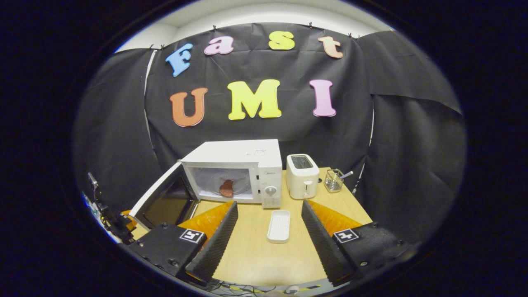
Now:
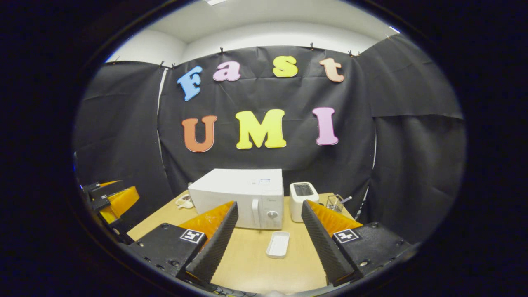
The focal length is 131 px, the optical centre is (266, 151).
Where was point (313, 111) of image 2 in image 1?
[310, 83]
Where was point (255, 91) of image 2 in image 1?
[249, 62]
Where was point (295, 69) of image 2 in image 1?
[292, 43]
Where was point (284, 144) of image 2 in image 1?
[279, 114]
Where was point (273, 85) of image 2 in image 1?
[268, 57]
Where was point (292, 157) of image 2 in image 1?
[288, 128]
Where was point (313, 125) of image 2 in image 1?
[310, 96]
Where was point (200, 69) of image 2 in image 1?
[191, 46]
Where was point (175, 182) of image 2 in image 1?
[164, 160]
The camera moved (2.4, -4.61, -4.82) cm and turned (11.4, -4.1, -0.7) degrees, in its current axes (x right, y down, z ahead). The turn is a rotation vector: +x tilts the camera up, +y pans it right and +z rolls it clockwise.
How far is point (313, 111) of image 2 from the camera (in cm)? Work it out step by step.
Match in image 1: (310, 83)
Lens distortion: too large to triangulate
Estimated depth ≈ 86.2 cm
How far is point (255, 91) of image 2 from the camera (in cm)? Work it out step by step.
Match in image 1: (249, 62)
Lens distortion: too large to triangulate
Estimated depth ≈ 88.9 cm
